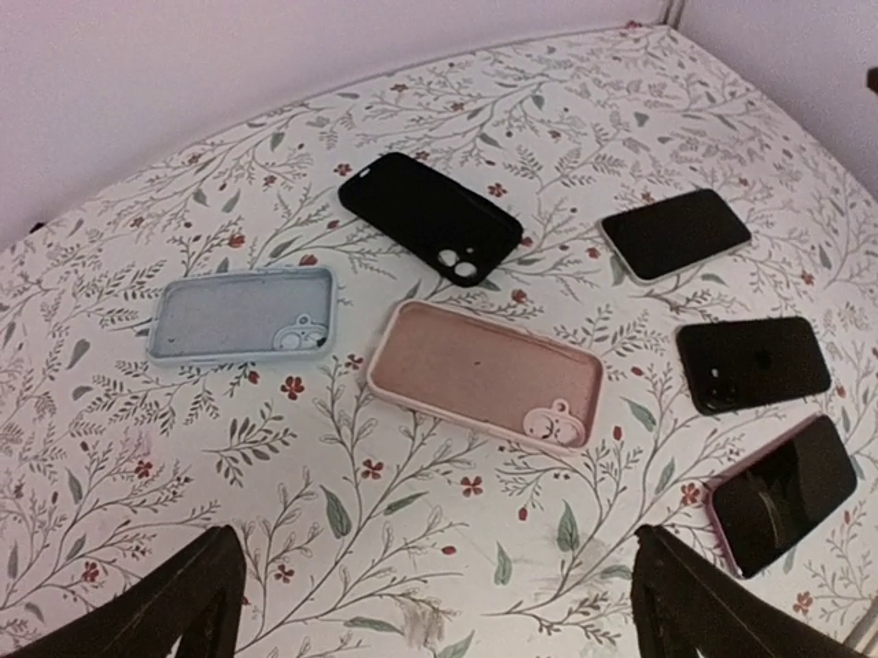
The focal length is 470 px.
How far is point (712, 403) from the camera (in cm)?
28.7
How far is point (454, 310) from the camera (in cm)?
33.1
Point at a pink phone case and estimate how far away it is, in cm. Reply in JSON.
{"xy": [508, 383], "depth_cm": 30.5}
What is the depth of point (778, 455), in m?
0.263
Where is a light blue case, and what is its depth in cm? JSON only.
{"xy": [261, 314], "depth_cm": 33.2}
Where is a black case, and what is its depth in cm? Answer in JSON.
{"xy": [404, 198], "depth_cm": 38.2}
